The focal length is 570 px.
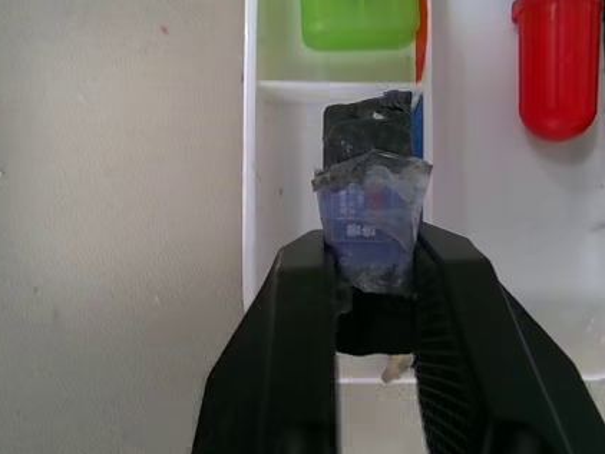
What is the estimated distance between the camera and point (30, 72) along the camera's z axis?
13.7cm

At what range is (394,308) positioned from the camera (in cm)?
8.8

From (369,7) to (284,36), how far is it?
0.023 metres

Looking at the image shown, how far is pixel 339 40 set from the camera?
0.409 feet

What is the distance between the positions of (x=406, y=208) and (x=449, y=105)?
2.09 inches

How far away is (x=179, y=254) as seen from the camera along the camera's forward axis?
0.134m

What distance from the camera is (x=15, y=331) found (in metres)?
0.135

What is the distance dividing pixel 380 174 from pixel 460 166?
0.050 m

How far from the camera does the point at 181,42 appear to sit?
0.446ft

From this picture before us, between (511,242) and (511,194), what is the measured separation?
0.44 inches

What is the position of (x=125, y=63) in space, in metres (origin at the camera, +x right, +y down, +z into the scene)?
(-0.043, -0.040, 0.136)

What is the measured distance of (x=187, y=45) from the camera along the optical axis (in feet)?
0.445

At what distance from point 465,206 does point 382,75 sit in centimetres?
3.7

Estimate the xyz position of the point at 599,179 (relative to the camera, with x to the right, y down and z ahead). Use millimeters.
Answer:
(69, -11, 128)

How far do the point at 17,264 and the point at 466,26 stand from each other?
12.0 centimetres

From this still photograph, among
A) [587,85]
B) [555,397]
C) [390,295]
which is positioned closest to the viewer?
[555,397]

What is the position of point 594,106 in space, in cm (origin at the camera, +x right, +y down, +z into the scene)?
(6.6, -2.7, 12.3)

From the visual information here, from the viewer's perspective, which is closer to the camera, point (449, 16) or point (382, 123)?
point (382, 123)

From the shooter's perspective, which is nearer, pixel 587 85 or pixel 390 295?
pixel 390 295

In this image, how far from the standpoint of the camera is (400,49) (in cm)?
13.0

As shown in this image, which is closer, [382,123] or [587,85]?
[382,123]

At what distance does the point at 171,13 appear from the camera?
0.136 m

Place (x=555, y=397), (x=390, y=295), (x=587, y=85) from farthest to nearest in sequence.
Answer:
(x=587, y=85)
(x=390, y=295)
(x=555, y=397)
